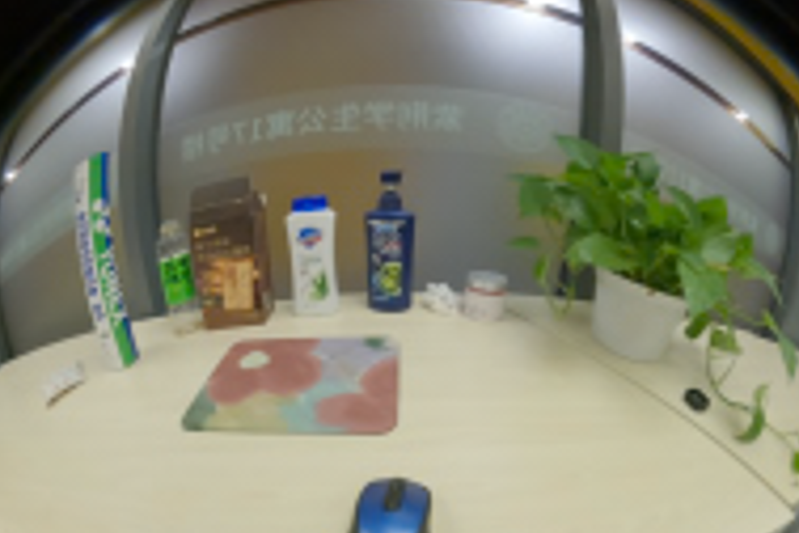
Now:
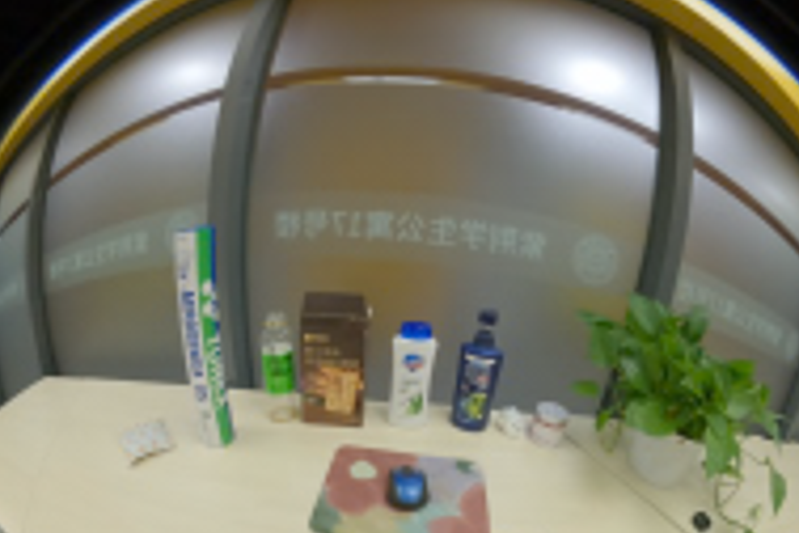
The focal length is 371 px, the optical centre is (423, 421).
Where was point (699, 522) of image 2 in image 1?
[693, 400]
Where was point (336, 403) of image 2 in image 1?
[234, 300]
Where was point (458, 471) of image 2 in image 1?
[367, 348]
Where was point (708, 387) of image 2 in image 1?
[674, 228]
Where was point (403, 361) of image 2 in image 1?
[299, 238]
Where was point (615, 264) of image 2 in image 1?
[548, 132]
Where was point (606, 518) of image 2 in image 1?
[566, 390]
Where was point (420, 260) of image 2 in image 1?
[325, 149]
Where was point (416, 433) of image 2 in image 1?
[325, 320]
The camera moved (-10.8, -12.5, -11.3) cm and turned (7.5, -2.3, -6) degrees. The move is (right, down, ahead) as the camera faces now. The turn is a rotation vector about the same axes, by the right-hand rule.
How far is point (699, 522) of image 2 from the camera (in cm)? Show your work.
Same point in image 1: (693, 400)
Lens distortion: too large to triangulate
Depth by eye ≈ 53.7 cm
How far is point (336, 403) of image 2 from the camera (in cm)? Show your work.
Same point in image 1: (234, 300)
Lens distortion: too large to triangulate
Depth by eye ≈ 67.9 cm
